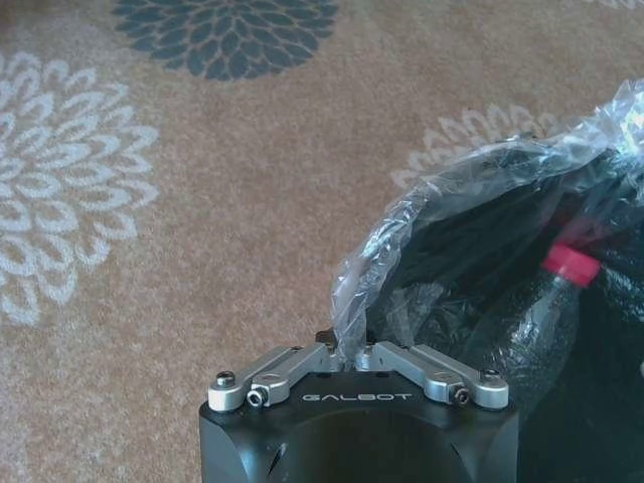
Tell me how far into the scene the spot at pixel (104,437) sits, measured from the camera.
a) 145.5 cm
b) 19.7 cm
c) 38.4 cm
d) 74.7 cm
c
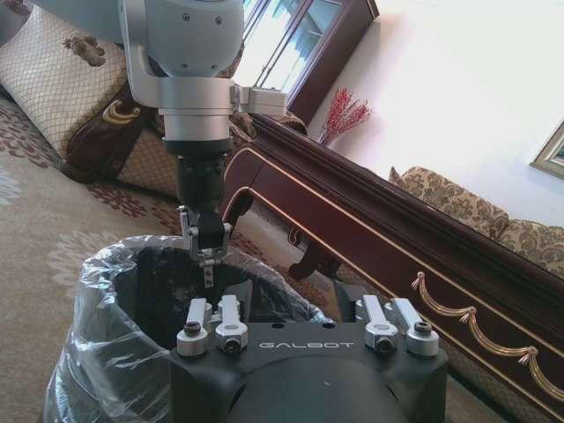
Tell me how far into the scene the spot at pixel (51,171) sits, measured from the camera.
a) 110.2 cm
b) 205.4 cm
a
